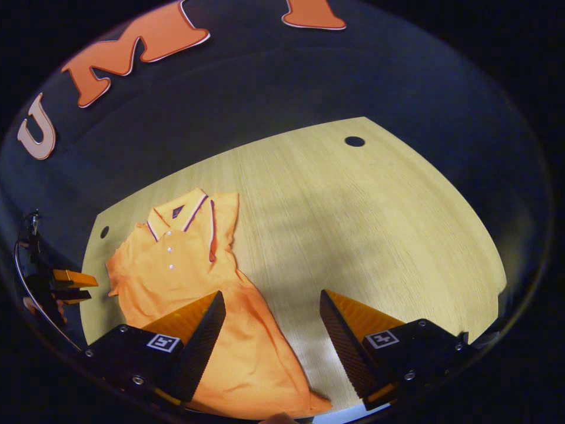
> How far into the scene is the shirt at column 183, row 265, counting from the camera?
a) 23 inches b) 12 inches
b
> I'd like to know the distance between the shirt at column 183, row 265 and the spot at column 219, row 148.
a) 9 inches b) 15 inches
b
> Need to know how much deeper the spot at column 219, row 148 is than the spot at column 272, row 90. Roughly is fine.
5 inches
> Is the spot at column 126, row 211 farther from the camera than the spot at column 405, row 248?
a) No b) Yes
b
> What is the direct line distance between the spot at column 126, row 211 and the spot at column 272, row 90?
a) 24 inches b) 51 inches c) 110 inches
a
